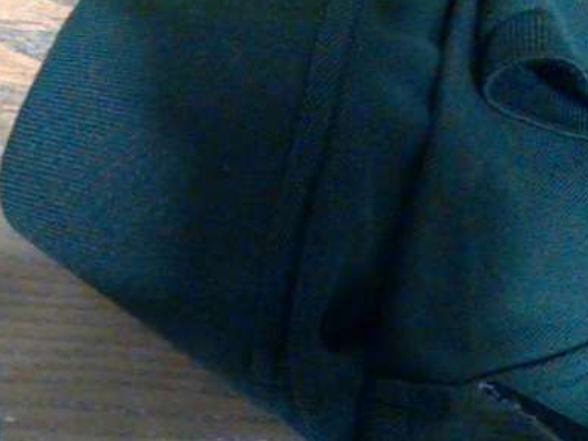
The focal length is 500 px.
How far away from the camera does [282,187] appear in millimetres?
109

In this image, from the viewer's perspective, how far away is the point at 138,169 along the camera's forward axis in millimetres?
102

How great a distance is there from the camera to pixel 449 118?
0.13 m

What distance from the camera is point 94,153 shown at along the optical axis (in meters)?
0.10

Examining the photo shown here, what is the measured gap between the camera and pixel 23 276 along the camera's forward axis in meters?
0.11

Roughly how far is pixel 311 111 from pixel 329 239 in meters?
0.03

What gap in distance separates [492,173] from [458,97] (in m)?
0.02

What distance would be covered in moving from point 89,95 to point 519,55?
0.11 m

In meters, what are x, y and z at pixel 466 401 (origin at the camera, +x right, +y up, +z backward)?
(0.033, -0.036, -0.101)

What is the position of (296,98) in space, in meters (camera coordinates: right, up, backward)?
(0.000, 0.028, -0.115)

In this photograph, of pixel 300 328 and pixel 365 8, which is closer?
pixel 300 328

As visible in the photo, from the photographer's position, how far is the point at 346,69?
0.12m

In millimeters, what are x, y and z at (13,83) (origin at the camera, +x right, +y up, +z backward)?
(-73, 36, -121)

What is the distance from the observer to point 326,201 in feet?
0.36

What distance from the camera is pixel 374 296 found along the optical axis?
0.11 m

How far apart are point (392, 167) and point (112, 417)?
0.09m

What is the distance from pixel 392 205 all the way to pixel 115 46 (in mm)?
72

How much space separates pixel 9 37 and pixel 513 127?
13.3 cm

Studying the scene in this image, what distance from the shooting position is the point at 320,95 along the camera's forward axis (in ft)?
0.38

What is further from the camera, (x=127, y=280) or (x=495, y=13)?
(x=495, y=13)
